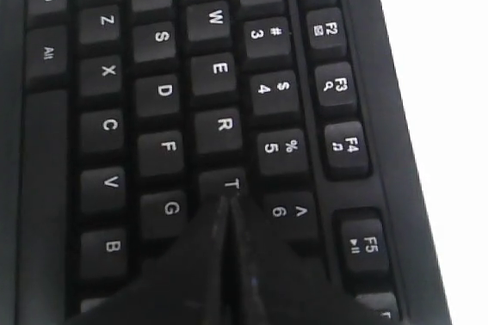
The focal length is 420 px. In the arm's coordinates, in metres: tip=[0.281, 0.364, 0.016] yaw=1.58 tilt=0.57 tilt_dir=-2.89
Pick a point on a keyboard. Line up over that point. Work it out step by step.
Keyboard: pixel (167, 76)
Going straight down, the gripper lands at: (229, 248)
Gap right in the picture ≈ -0.022 m
Gap up in the picture ≈ 0.054 m
Picture right, in the arm's axes = (cos(yaw), sin(yaw)) = (cos(1.58), sin(1.58)) = (-0.009, 1.000)
Picture up, in the arm's axes = (-sin(yaw), cos(yaw)) = (-1.000, -0.009)
Move = gap right × picture right + gap up × picture up = -0.022 × (-0.009, 1.000) + 0.054 × (-1.000, -0.009) = (-0.054, -0.022) m
Target = tip + move = (0.281, 0.364) + (-0.054, -0.022) = (0.227, 0.342) m
Length of the move = √((-0.054)² + (-0.022)²) = 0.058 m
Already lined up (within 0.02 m)? 0.058 ≥ 0.02, so no
